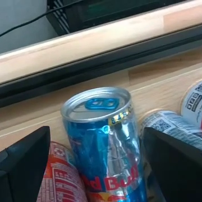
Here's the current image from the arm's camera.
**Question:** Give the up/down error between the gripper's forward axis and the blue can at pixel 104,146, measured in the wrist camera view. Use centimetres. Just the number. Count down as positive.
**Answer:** 1.3

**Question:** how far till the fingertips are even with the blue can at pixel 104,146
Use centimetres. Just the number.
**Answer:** 0.6

